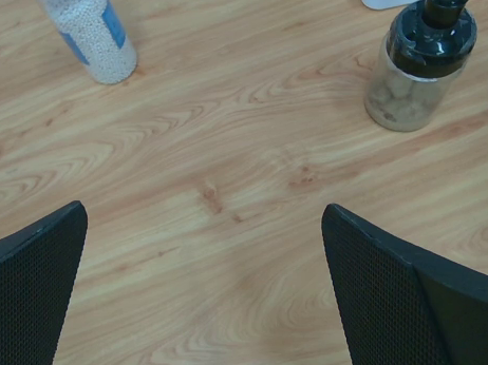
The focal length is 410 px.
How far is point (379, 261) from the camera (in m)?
0.100
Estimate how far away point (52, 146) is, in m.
0.448
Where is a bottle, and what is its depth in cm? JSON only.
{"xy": [428, 43], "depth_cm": 28.8}
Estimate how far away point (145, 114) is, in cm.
44.3
